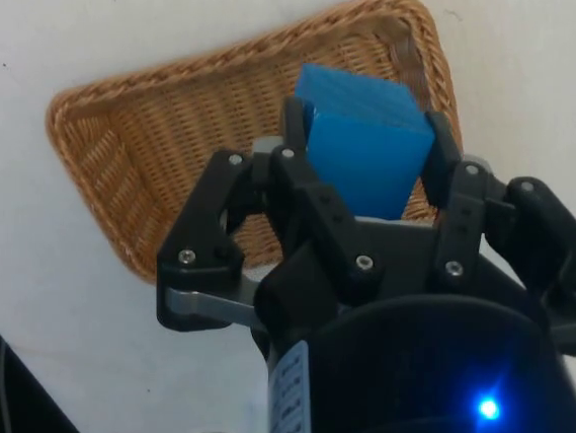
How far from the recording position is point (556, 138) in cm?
51.9

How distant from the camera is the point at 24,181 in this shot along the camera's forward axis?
0.572 m

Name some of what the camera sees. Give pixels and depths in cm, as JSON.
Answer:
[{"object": "basket", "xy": [155, 148], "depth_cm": 52.7}, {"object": "blue cube", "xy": [364, 140], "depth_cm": 20.1}]

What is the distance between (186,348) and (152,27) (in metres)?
0.357

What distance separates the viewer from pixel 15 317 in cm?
67.5

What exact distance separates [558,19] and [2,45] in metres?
0.432

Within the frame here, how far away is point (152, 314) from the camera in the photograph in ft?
2.168

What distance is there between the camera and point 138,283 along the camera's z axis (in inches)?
25.06

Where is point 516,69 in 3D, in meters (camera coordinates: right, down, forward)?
(0.180, -0.115, 0.488)

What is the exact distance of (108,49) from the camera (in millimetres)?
496

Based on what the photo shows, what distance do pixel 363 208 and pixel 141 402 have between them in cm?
61.4

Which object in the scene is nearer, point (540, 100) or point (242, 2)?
point (242, 2)

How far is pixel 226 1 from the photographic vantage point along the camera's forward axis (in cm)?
46.9

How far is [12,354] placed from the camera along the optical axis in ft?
2.338

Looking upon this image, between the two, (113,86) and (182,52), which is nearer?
(113,86)

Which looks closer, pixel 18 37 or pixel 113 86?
pixel 113 86

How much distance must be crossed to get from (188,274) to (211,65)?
0.314m

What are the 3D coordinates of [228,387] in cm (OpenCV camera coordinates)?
(-7.0, 20.0, 72.1)
